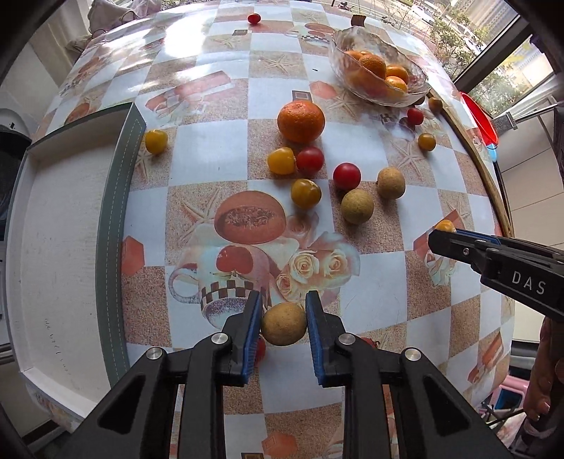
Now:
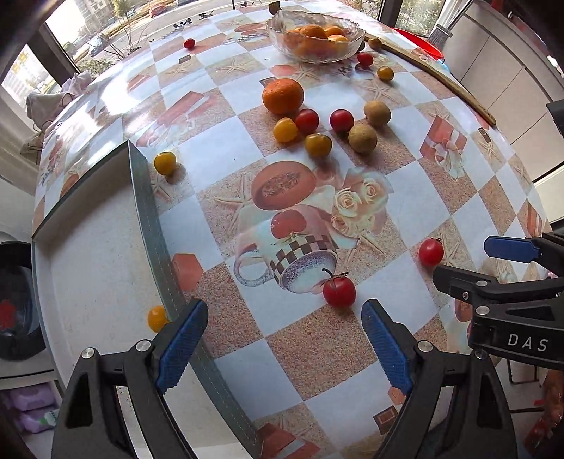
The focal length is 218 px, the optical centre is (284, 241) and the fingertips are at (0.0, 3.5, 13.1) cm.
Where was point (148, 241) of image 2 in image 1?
[105, 214]
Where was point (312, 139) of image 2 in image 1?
[300, 186]
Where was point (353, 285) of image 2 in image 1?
[265, 345]
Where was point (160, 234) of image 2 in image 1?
[122, 211]
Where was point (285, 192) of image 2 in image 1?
[247, 228]
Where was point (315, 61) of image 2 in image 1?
[361, 95]
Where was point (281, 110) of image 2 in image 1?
[290, 136]
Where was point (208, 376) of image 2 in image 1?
[112, 352]
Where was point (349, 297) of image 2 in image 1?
[258, 354]
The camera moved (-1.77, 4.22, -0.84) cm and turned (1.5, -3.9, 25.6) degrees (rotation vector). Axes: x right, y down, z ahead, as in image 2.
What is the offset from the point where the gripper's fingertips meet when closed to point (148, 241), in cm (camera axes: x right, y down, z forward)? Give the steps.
In image 1: (105, 214)
Lens distortion: too large to triangulate
Depth ~ 12.9 cm
Right of the camera ~ -9.3 cm
Down from the camera ~ 0.0 cm
Offset = (right, down, depth) - fingertips = (-9.3, 0.0, 12.9) - (0.0, 3.5, 13.1) = (-9.3, -3.5, -0.2) cm
Is that point where the fingertips would close? no
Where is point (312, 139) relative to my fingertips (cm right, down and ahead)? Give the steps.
In image 1: (300, 186)
Lens distortion: too large to triangulate
Depth ~ 15.7 cm
Right of the camera ~ 2.2 cm
Down from the camera ~ -8.0 cm
Offset = (right, down, depth) - fingertips = (2.2, -8.0, 15.7) - (0.0, 3.5, 13.1) = (2.2, -11.5, 2.6) cm
Is that point where the fingertips would close? no
